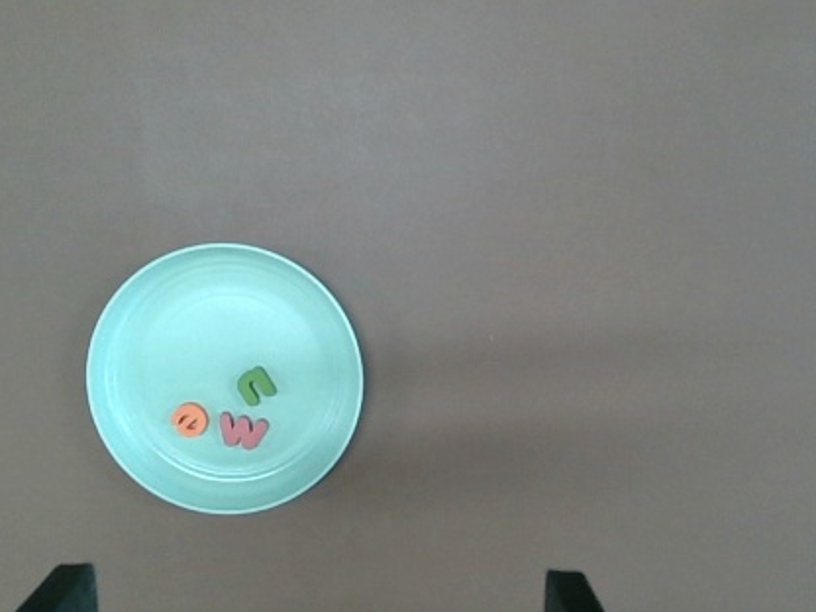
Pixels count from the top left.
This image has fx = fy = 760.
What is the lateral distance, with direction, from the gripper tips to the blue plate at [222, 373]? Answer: left 10.0 cm
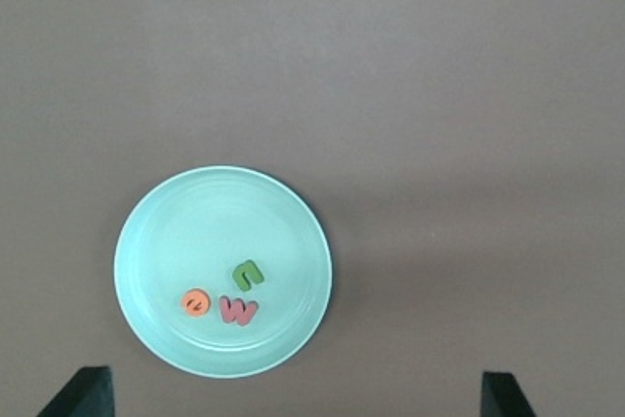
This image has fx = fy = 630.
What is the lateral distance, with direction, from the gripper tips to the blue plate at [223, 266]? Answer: left 9.9 cm
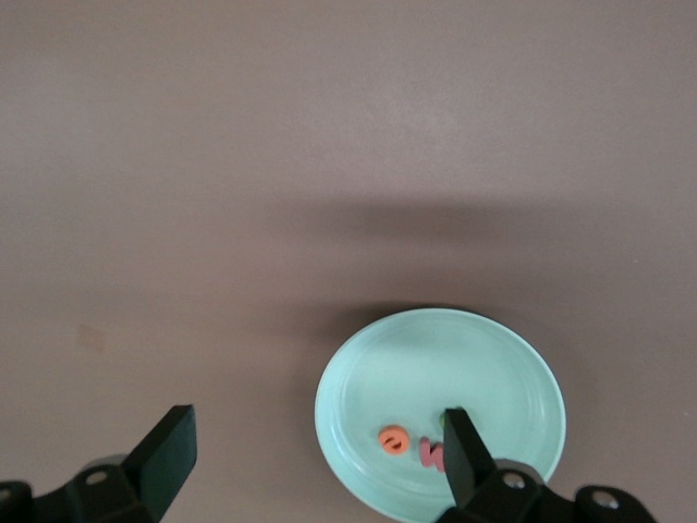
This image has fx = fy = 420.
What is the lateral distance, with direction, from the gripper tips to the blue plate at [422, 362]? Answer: right 7.1 cm
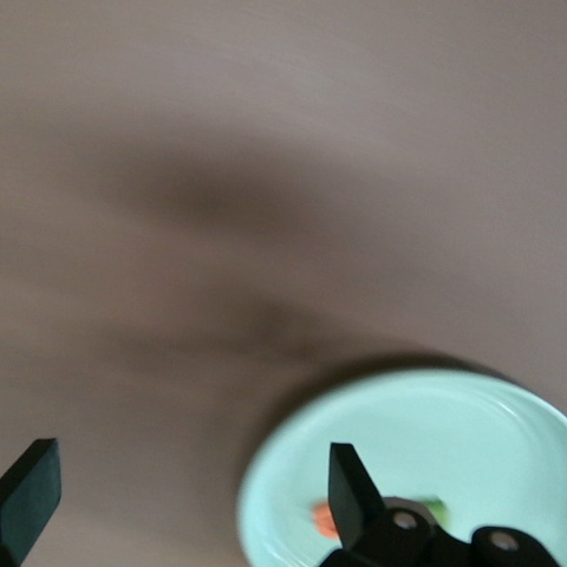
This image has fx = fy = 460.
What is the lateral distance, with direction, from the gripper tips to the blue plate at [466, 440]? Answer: right 14.9 cm
